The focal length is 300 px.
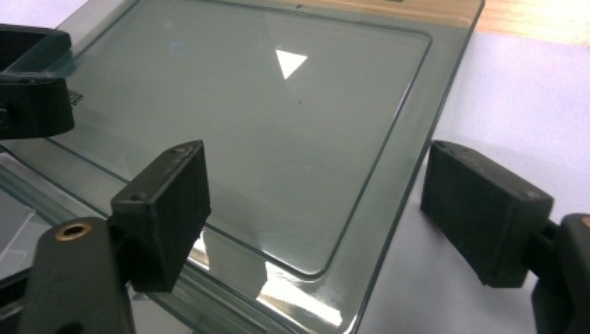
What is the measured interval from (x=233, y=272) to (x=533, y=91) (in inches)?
4.93

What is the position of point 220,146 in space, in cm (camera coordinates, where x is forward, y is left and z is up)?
(13.0, 3.1, 0.9)

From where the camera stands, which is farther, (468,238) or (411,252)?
(411,252)

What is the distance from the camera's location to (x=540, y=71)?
4.28 inches

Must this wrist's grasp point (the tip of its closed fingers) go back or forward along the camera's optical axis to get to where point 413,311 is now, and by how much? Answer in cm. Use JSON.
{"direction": "back", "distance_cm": 1.8}

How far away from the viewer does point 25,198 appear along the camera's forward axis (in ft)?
0.465

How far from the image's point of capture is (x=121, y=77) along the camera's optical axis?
166 mm

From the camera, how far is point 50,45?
0.170 meters

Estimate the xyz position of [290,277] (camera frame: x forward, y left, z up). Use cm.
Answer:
(10.2, 0.1, -3.7)

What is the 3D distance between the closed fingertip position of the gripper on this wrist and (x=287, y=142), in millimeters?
25

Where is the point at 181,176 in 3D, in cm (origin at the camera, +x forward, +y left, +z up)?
(7.4, 2.8, -0.2)

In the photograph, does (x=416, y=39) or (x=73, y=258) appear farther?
(x=416, y=39)

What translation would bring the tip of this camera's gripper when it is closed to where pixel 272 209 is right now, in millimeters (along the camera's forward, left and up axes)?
(2, 17, -7)

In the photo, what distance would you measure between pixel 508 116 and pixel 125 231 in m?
0.123

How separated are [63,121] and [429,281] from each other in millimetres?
153

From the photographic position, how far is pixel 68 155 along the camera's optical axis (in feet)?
0.485

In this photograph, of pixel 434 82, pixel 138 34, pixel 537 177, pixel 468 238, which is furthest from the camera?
pixel 138 34

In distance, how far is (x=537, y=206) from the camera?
0.198ft

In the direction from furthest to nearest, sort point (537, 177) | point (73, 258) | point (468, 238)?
point (537, 177)
point (468, 238)
point (73, 258)

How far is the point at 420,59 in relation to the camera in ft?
0.405

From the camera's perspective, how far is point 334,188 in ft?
0.366

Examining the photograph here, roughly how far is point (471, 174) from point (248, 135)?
0.087 metres

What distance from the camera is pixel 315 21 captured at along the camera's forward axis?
0.146 metres

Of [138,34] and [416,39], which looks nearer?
[416,39]

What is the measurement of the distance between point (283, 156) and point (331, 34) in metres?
0.064

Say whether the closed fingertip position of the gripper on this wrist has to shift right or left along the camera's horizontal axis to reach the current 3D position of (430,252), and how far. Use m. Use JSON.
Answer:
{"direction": "right", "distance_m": 0.036}

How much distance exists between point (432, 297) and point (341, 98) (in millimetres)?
80
